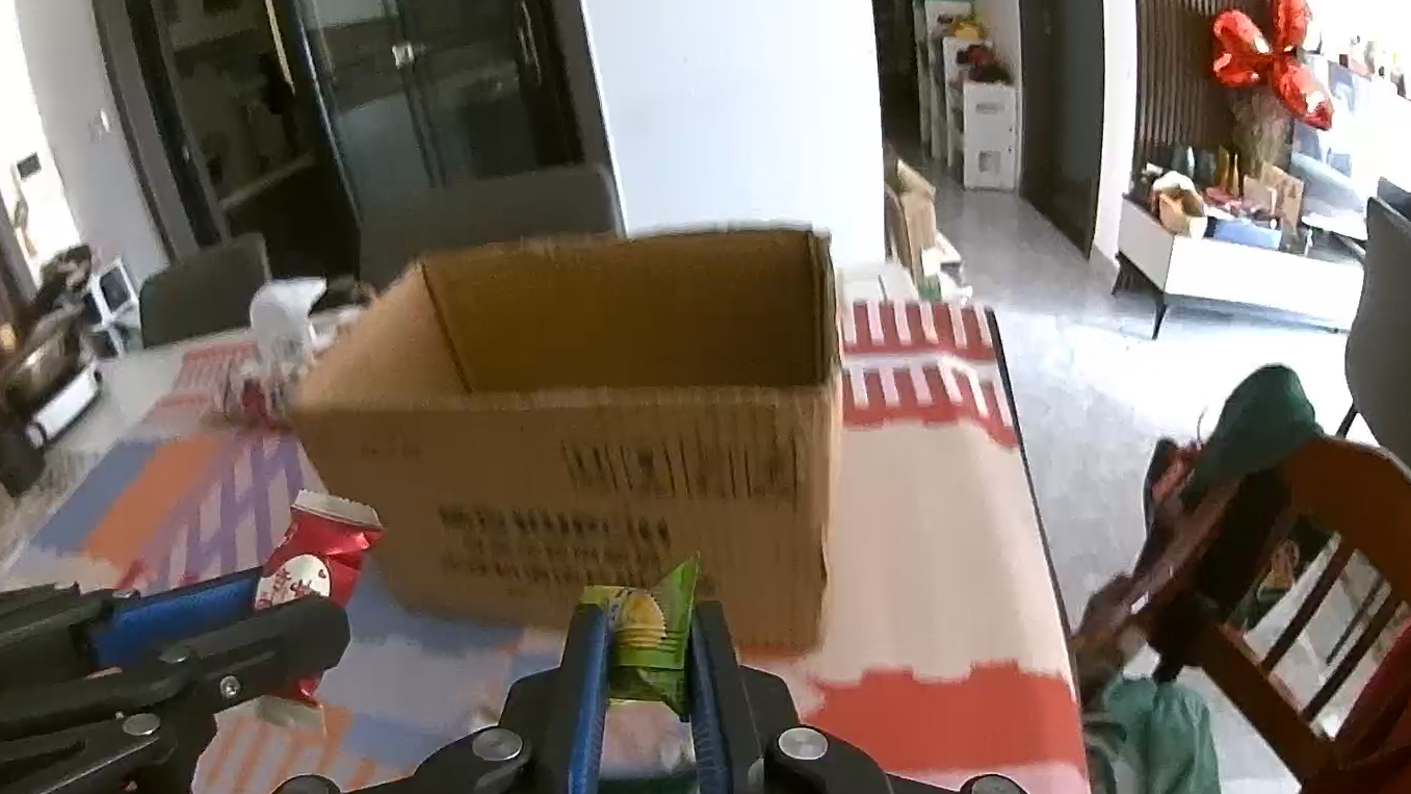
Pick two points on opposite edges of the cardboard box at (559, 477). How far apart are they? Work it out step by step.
True size ~ 20.2 cm
Edge pixels: (548, 627), (578, 240)
Size in pixels = sqrt((578 - 548)**2 + (627 - 240)**2) = 388 px
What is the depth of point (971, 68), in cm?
270.7
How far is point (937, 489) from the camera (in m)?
0.352
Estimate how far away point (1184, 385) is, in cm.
144.8
